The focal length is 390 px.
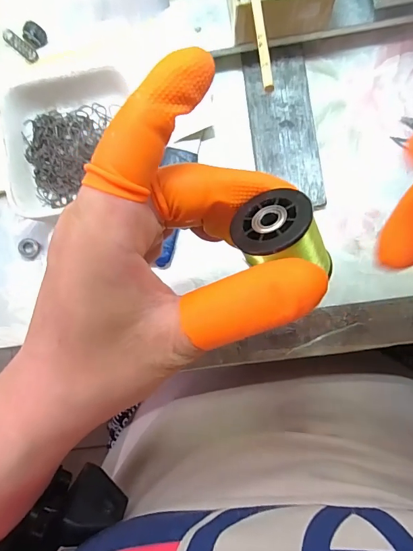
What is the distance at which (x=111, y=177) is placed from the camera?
108 mm

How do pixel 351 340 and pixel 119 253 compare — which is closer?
pixel 119 253

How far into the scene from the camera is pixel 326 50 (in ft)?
0.807

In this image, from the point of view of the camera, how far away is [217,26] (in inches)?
9.05

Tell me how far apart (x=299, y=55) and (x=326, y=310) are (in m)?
0.160

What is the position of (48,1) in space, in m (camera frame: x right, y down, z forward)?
(-0.105, -0.182, 0.259)

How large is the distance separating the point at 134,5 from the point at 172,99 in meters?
0.195

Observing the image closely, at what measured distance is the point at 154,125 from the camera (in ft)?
0.365

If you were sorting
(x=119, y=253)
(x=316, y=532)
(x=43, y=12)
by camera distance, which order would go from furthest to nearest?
(x=43, y=12) → (x=316, y=532) → (x=119, y=253)

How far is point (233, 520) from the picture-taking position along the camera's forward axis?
0.166 m

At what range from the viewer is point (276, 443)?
22.3cm

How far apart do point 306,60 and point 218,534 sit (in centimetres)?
26.2

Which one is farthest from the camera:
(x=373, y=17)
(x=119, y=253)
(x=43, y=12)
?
(x=43, y=12)

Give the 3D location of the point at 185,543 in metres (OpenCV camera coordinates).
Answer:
(-0.008, 0.107, 0.155)

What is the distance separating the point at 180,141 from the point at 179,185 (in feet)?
0.400

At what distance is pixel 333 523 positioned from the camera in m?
0.160

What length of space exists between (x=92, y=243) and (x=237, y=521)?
13.4 cm

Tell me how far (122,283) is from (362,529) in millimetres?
140

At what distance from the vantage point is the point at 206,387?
299 millimetres

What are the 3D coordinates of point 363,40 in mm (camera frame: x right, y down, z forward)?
(97, -146, 242)

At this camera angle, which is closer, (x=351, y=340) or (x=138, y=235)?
(x=138, y=235)

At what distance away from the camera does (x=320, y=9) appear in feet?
0.668

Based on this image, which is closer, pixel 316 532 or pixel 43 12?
pixel 316 532
